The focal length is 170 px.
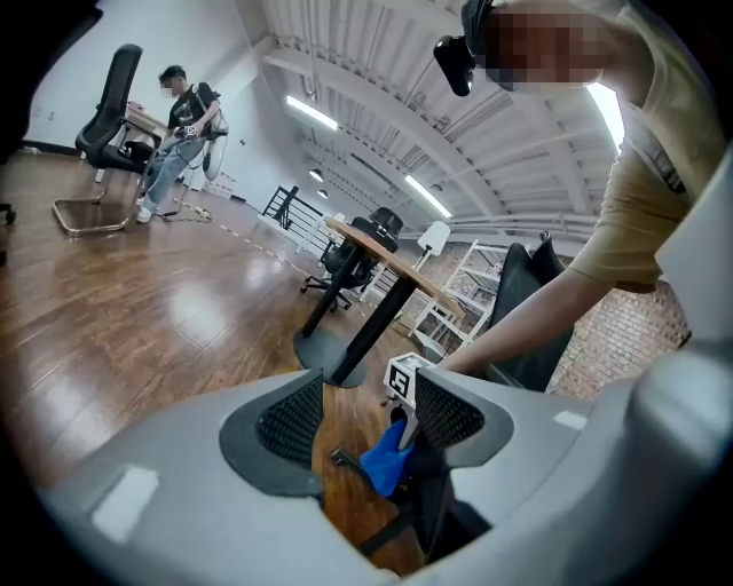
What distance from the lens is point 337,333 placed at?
1.488 metres

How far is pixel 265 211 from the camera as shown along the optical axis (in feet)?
13.241

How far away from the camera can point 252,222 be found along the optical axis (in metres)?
3.134

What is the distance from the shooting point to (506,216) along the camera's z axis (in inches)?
90.49

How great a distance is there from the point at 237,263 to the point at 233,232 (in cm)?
97.6

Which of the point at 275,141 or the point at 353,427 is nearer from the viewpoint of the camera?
the point at 353,427

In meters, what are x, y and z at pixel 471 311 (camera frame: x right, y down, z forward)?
(1.743, 0.392, 2.690)

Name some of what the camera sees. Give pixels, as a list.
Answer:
- cloth (386, 458)

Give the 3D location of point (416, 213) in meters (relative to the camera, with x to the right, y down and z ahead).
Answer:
(1.540, -2.480, 5.287)

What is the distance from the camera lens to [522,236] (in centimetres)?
244.3

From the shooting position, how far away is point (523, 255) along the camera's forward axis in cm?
42.9

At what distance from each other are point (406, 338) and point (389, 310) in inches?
78.29

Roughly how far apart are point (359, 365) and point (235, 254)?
1587 mm

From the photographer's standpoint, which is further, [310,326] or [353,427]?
[310,326]

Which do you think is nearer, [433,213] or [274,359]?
[274,359]

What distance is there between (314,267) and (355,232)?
2660 mm

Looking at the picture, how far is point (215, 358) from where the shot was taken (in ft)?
1.840

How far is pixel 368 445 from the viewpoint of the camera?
64.8 cm
